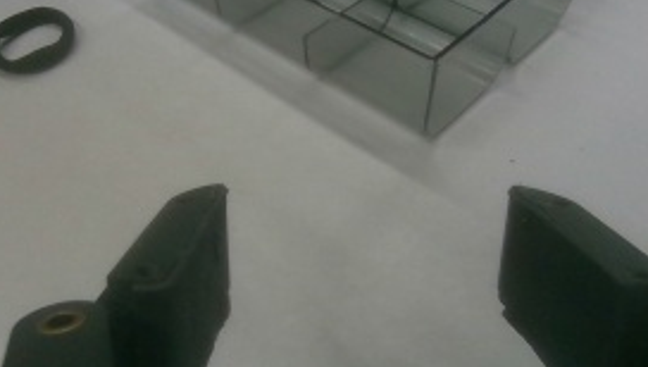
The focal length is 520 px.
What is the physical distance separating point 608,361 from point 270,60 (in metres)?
0.20

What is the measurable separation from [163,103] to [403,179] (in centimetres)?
11.2

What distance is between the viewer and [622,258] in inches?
2.83

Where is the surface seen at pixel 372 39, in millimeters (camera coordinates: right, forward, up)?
(17, 182, 51)

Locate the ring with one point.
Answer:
(32, 41)

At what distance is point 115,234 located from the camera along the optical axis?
0.607 ft

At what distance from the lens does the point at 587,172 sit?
195 mm

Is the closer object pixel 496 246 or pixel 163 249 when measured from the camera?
pixel 163 249

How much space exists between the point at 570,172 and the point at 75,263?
0.598ft

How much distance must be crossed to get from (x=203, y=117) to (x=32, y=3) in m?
0.15

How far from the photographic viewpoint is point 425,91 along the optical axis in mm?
183

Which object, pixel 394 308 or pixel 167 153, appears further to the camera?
pixel 167 153

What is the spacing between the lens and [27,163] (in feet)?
0.69

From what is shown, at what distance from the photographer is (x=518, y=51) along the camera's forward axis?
22.6 cm

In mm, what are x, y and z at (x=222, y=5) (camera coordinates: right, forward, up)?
(-48, 243, 83)

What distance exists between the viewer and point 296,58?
23.2 centimetres

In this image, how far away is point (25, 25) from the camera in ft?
0.88

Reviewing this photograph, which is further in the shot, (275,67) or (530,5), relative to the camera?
(275,67)
